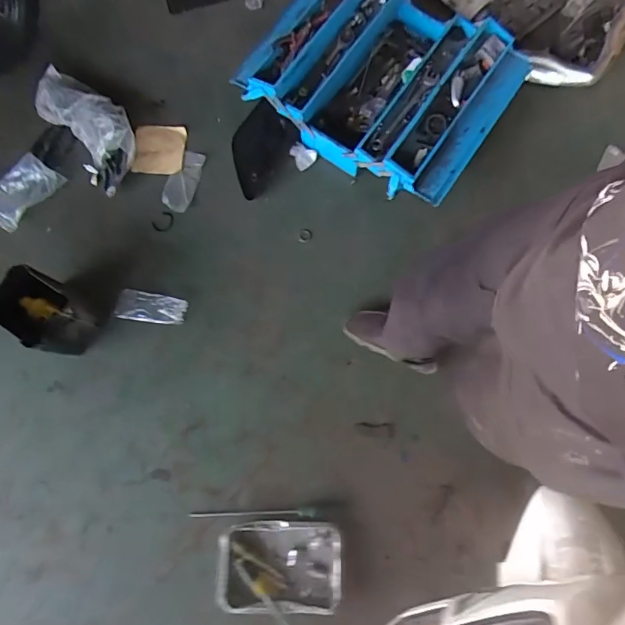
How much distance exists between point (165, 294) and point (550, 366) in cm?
101.0

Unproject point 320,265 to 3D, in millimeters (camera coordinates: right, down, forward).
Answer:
(23, -136, 1300)

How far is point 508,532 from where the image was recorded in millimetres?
1089

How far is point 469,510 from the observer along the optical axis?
1118 mm

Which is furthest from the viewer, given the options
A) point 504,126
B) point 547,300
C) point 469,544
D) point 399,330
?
point 504,126

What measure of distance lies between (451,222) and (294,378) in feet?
1.97

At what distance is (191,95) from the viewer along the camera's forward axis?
4.249ft

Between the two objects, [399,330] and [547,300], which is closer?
[547,300]

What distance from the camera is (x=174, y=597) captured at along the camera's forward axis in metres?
1.10

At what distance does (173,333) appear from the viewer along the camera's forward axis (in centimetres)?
123.6

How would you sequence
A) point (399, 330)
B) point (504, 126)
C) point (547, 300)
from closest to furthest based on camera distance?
point (547, 300)
point (399, 330)
point (504, 126)

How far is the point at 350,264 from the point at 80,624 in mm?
1136

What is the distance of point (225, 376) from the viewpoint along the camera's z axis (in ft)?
3.85

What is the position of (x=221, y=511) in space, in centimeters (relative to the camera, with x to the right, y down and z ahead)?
(-23.1, 50.4, 113.9)

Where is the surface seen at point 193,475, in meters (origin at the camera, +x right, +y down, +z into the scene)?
(-0.305, 0.419, 1.151)

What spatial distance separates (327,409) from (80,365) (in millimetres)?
660

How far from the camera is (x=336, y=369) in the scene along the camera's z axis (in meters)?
1.19

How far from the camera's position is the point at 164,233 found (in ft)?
4.12

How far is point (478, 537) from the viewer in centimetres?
109.8

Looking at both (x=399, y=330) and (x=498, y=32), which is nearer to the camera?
(x=399, y=330)

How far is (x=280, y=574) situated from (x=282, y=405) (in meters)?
0.40

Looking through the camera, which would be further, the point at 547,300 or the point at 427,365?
the point at 427,365

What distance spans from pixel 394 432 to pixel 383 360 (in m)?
0.19
